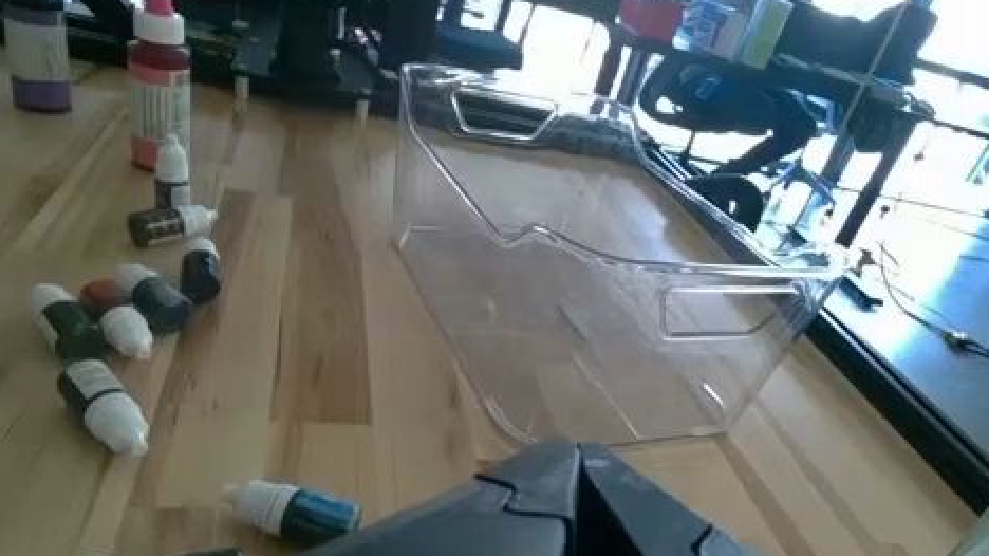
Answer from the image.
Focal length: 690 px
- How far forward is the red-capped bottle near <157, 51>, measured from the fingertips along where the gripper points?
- 0.354 m along the approach axis.
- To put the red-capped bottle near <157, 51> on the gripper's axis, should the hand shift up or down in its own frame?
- Move the gripper up.
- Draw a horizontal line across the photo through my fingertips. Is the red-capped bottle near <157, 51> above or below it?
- The red-capped bottle near <157, 51> appears above the fingertips in the photo.
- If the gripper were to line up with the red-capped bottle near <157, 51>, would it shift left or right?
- Confirmed: left.
